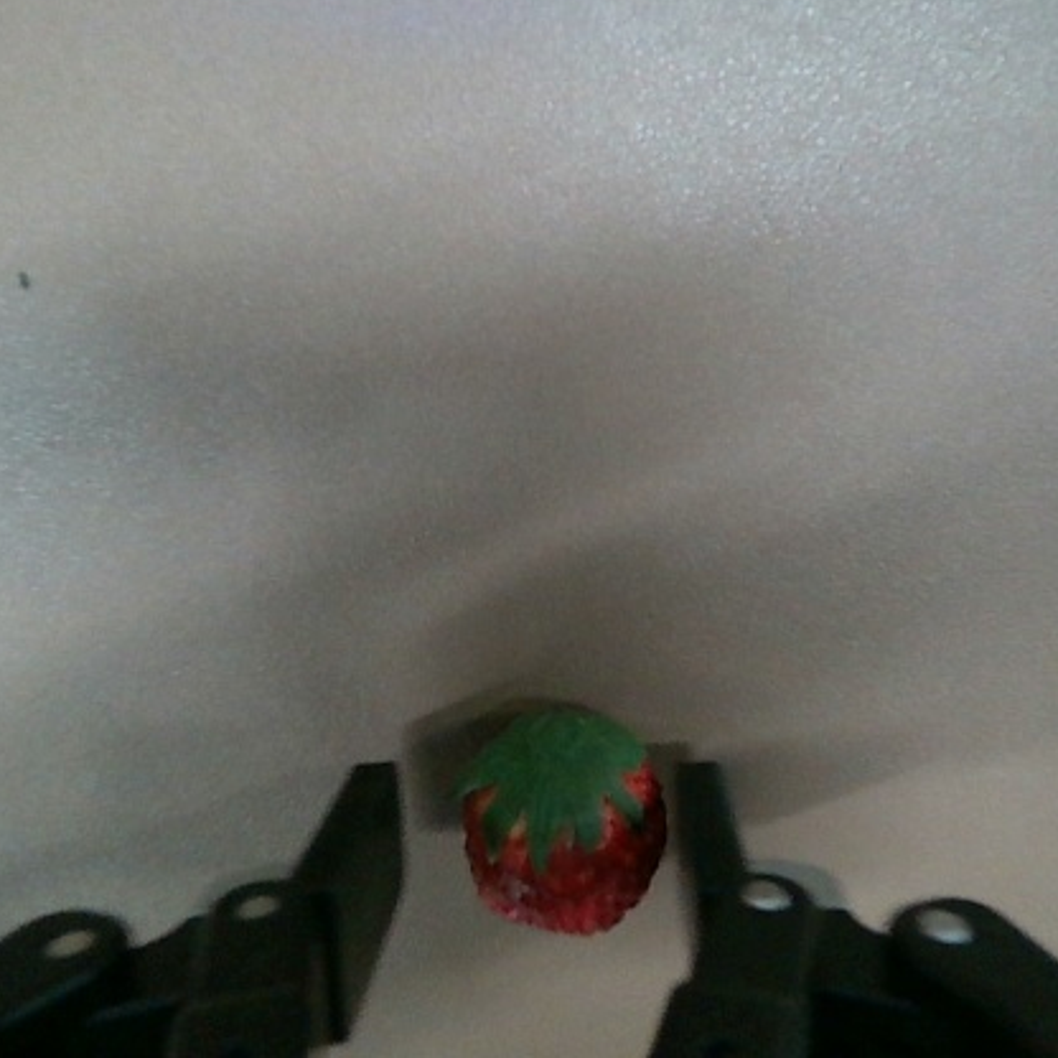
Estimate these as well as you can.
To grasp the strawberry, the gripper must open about three centimetres.
